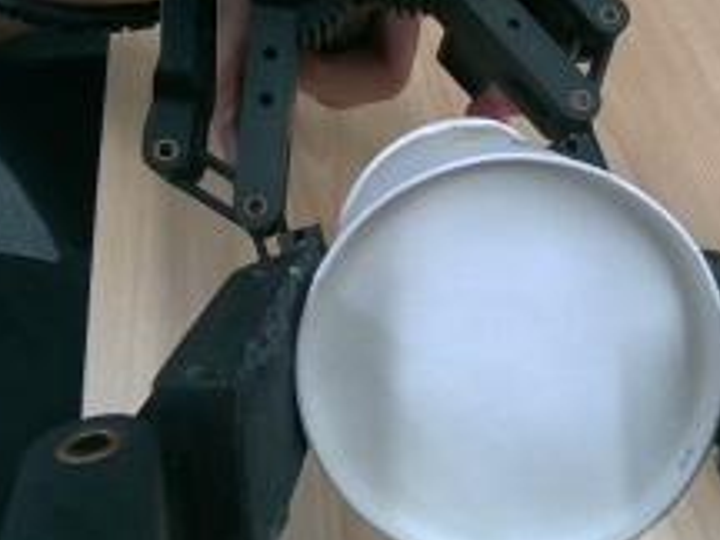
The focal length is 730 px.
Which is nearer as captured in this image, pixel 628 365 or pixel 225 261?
pixel 628 365

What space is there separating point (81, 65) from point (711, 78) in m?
0.33

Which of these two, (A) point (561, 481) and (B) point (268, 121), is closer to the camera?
(A) point (561, 481)

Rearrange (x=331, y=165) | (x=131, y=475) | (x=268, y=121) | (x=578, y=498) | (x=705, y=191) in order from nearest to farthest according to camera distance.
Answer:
(x=131, y=475) < (x=578, y=498) < (x=268, y=121) < (x=705, y=191) < (x=331, y=165)

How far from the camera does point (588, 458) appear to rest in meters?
0.09

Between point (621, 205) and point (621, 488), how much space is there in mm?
34

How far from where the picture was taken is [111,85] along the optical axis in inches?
14.60

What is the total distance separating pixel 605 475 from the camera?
0.281 feet

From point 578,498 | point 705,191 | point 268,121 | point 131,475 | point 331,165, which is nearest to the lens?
point 131,475

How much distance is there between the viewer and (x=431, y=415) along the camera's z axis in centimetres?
8.9

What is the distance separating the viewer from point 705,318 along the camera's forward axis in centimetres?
8.4

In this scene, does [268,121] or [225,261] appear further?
[225,261]

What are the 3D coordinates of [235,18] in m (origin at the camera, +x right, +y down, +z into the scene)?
(-0.031, -0.064, 0.186)

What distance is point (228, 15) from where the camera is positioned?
18.6cm

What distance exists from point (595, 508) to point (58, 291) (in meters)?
0.33

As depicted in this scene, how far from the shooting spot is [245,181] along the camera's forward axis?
6.25 inches

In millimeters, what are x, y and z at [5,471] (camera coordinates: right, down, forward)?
(-138, 79, 301)

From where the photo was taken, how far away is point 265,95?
0.16m

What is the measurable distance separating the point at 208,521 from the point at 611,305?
0.05 meters

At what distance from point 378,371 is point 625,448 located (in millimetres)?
32

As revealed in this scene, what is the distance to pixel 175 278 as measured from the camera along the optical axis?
0.30 metres

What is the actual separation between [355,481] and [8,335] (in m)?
0.31

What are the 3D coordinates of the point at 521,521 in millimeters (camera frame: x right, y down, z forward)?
(20, 31, 86)
